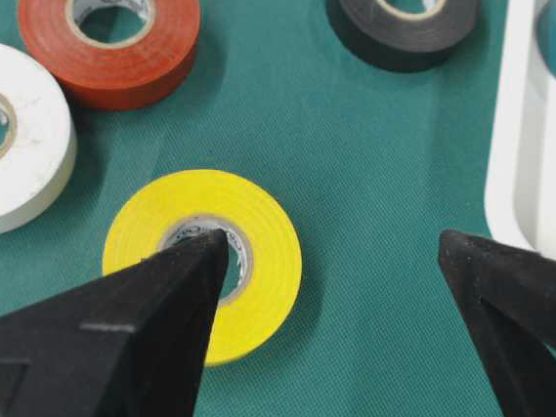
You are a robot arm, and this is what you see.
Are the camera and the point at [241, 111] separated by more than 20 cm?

Yep

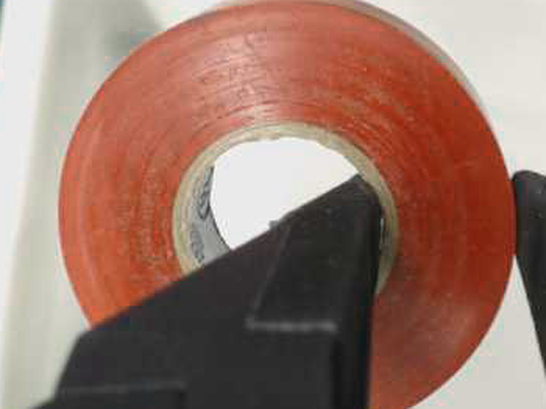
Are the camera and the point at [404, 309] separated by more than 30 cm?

Nope

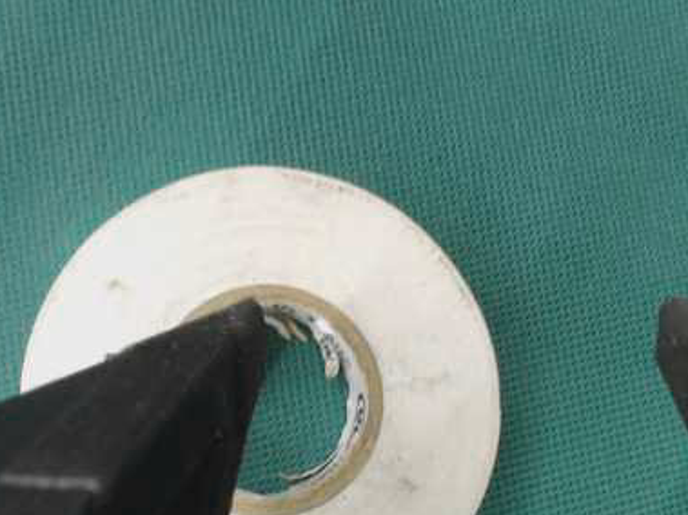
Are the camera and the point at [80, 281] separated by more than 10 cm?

Yep

